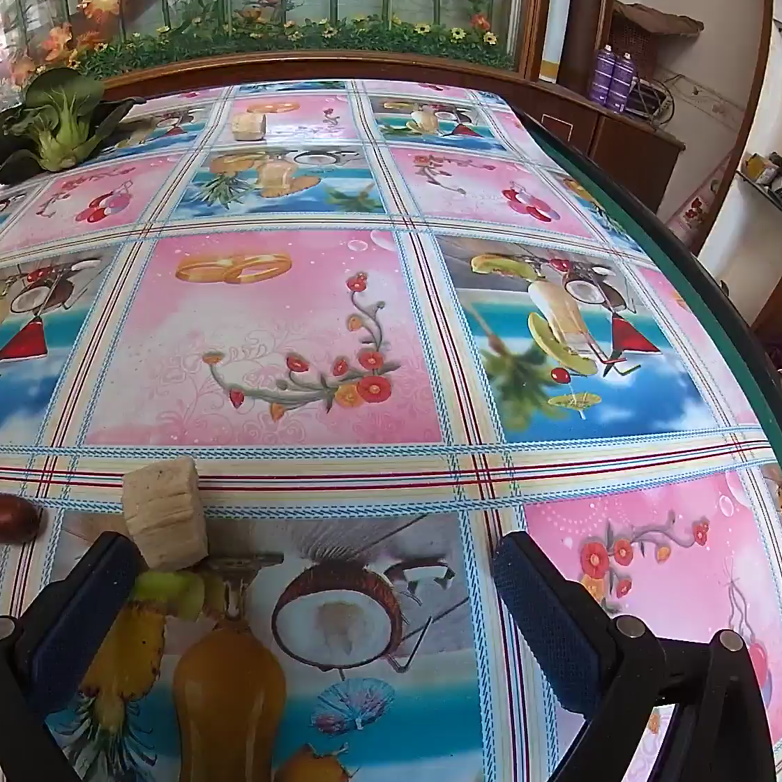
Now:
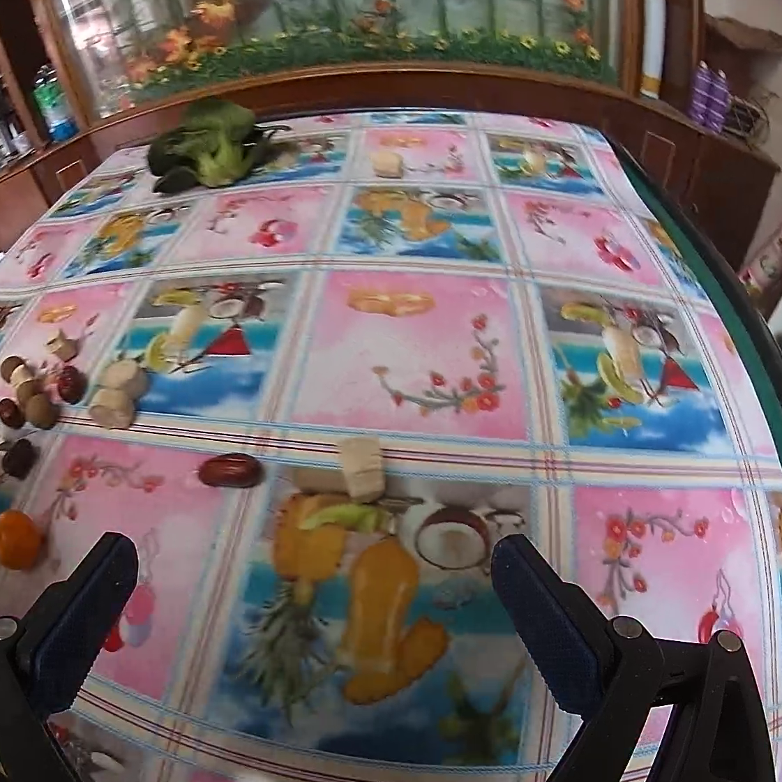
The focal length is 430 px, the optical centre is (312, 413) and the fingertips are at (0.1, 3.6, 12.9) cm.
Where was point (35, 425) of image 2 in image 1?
out of view
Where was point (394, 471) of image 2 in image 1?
[230, 511]
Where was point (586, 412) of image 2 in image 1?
[524, 392]
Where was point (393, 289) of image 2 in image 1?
[238, 252]
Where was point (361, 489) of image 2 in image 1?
[166, 551]
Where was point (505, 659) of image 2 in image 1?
out of view
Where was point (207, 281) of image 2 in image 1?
[18, 270]
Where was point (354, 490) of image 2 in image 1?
[151, 555]
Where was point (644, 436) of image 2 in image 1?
[607, 417]
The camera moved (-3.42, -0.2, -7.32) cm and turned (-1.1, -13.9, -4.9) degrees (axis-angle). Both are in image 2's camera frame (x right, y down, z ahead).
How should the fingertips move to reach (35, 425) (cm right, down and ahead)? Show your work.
Match in image 1: out of view, so can't triangulate
Estimated depth ~ 24.2 cm
Right of the camera ~ -18.3 cm
Down from the camera ~ 0.8 cm
From the fingertips = (right, down, depth) - fingertips = (-18.3, 0.8, 24.2) - (0.1, 3.6, 12.9) = (-18.4, -2.8, 11.3) cm
Would the fingertips close on that exact spot? no
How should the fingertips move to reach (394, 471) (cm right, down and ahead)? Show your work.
Match in image 1: (230, 511)
Lens distortion: small
Without the rotation = (230, 511) rotated by (1.1, 13.9, 4.9) degrees = (328, 498)
Shift in x = 328 - 394 = -66 px
Pixels from centre = 328 - 312 = 16 px
Depth = (focal length * move right - pixels from centre * move ahead) / shift = (430 * (-3.42) - 16 * (-7.32)) / (-66) = (-1470.6 - (-117.12)) / (-66) = -1353.48 / (-66) = 20.5 cm
Right of the camera = (x - centre x) * depth / focal length = (394 - 312) * 20.5 / 430 = 3.9 cm
Down from the camera = (y - centre y) * depth / focal length = (471 - 413) * 20.5 / 430 = 2.8 cm
From the fingertips = (right, down, depth) - fingertips = (3.9, 2.8, 20.5) - (0.1, 3.6, 12.9) = (3.8, -0.8, 7.6) cm
Would the fingertips close on that exact spot? no
